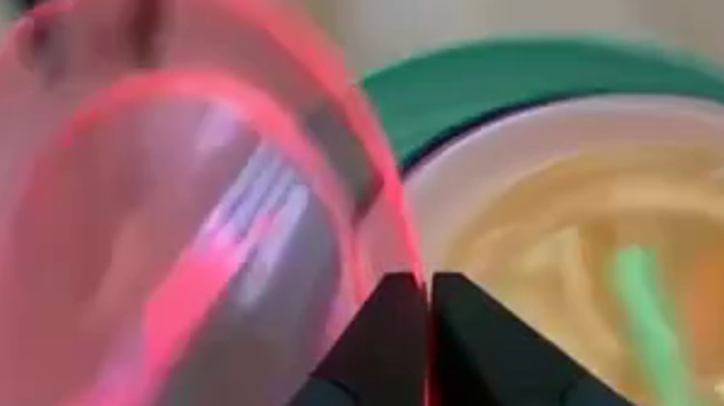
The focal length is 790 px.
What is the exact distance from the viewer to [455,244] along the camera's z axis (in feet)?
0.81

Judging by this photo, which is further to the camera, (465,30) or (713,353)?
(465,30)

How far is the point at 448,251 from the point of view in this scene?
0.25 m

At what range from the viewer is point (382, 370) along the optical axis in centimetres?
7.6

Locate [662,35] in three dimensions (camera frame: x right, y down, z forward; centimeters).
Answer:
(13.5, -7.6, 35.8)

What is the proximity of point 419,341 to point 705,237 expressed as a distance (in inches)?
7.70

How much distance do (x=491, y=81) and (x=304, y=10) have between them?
12.8 cm

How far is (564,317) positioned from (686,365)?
37mm

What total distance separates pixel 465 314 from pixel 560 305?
16.1cm

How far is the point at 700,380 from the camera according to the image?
0.765 ft

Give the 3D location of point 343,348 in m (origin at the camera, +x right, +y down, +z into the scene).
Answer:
(-0.002, 0.015, 0.081)

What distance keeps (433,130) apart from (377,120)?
0.02 meters

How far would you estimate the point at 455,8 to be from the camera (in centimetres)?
37.3

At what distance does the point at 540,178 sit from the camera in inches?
10.18

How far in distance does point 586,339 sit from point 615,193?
50 mm

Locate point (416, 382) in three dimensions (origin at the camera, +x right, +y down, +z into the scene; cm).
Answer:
(0.5, 1.7, 7.4)

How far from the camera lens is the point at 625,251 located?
0.25 m

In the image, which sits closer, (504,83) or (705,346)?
(705,346)

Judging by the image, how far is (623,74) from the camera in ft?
0.94

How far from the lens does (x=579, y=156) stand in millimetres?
262

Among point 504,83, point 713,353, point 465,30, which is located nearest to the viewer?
point 713,353

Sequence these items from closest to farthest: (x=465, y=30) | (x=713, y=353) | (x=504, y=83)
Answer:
(x=713, y=353), (x=504, y=83), (x=465, y=30)
